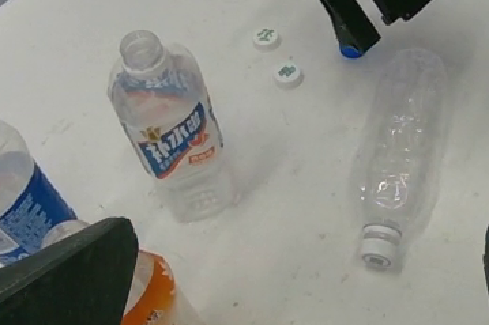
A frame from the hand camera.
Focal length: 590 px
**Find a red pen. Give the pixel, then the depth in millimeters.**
No red pen visible.

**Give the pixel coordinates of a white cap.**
(379, 244)

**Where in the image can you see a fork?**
No fork visible.

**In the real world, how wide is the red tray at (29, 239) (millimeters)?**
No red tray in view.

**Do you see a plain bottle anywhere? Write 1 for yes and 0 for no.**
1

